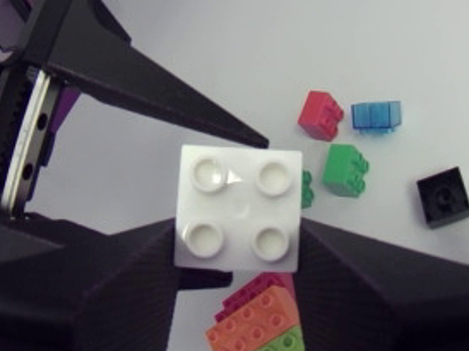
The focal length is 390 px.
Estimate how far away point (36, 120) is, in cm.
13.0
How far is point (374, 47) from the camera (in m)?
0.344
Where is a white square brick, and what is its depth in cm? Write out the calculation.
Position in the image: (240, 184)
Edge pixels: (176, 206), (299, 212)
Span in pixels = sqrt((299 - 176)^2 + (212 - 206)^2) = 123 px
Real span: about 3.1 cm
Depth = focal length * real span / span in pixels = 390 * 3.1 / 123 = 9.8 cm
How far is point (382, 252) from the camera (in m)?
0.069
